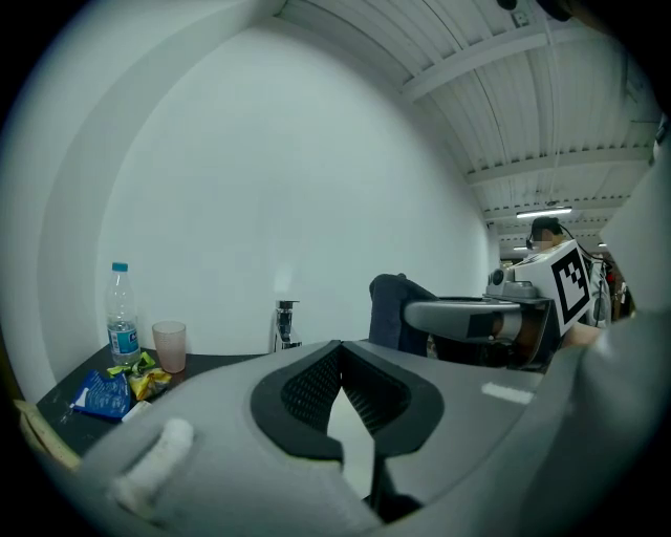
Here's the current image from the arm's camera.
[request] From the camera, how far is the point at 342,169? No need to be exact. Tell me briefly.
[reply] About 23 in.
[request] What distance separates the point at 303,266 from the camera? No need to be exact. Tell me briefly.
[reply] Approximately 19 in.
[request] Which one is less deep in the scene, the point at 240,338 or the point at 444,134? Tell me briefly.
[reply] Looks like the point at 240,338.
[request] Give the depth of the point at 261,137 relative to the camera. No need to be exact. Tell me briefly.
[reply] Maybe 16 in.
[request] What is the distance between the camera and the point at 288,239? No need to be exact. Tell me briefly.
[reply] Somewhere near 18 in.
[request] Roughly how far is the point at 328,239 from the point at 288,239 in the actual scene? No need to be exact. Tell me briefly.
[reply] roughly 6 in
